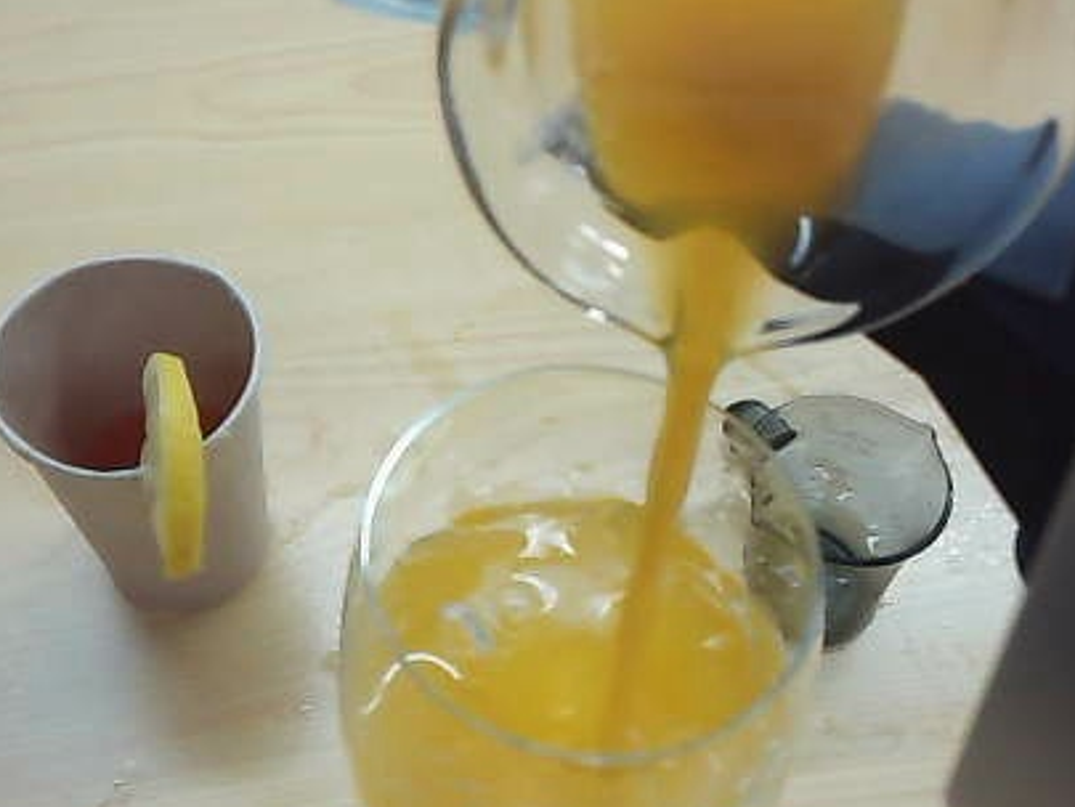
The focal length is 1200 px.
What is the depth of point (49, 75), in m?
0.517
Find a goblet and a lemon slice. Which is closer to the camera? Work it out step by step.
Goblet: pixel (574, 664), depth ≈ 19.3 cm
Lemon slice: pixel (176, 463), depth ≈ 27.0 cm
Comparison: 19.3 < 27.0
Closer: goblet
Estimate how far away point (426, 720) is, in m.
0.182
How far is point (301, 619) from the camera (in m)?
0.380
